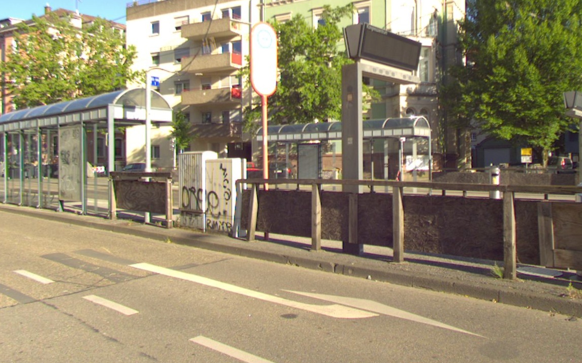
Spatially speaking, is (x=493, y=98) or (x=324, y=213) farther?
(x=493, y=98)

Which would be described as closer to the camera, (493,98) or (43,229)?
(43,229)

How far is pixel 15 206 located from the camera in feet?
53.4

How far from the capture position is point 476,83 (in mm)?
30159

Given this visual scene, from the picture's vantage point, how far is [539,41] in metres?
27.5

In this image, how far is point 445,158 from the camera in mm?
39480

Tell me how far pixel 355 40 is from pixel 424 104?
28433 mm

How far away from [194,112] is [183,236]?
36115mm

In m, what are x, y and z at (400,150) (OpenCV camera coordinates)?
(4.42, -1.23, 20.08)

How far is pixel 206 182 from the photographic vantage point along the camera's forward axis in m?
9.30

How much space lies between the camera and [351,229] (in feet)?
23.0

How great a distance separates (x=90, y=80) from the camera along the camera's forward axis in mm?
44407

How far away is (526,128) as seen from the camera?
1231 inches

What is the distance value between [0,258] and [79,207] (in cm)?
772

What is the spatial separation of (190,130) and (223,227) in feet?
113

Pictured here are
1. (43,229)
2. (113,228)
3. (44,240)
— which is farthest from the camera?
(43,229)

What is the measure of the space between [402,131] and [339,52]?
19906mm

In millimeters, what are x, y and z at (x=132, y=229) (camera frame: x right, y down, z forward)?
(-3069, 906, 10126)

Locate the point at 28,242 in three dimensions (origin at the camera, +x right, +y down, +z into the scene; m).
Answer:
(-4.76, 1.07, 9.57)

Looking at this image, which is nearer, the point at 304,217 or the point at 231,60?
the point at 304,217

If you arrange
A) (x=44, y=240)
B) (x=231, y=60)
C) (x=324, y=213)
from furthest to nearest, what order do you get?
(x=231, y=60)
(x=44, y=240)
(x=324, y=213)

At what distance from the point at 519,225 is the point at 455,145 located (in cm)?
3568

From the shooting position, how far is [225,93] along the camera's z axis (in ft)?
133
